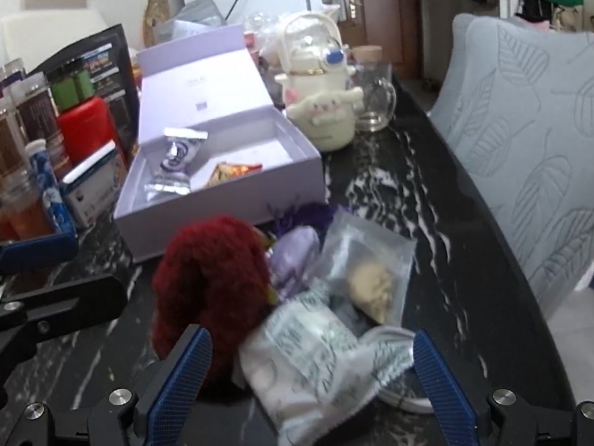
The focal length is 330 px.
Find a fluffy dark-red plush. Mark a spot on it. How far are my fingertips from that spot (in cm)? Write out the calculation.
Where the fingertips would meet: pixel (315, 329), depth ≈ 12.9 cm
Fluffy dark-red plush: pixel (213, 286), depth ≈ 17.3 cm
Ahead = object depth - fingertip depth = 17.3 - 12.9 = 4.4 cm
Right of the fingertips ≈ -5.5 cm
Down from the fingertips ≈ -1.1 cm
Straight-line distance = √(ahead² + right² + down²) = √(4.4² + (-5.5)² + (-1.1)²) = 7.1 cm
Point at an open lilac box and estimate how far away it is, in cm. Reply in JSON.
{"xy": [257, 192], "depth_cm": 32.3}
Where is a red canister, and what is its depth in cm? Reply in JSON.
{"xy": [87, 131], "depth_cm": 41.4}
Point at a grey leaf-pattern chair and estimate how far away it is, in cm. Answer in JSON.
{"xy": [560, 142], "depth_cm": 30.1}
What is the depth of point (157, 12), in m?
0.676
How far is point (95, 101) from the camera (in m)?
0.415
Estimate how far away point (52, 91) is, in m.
0.360
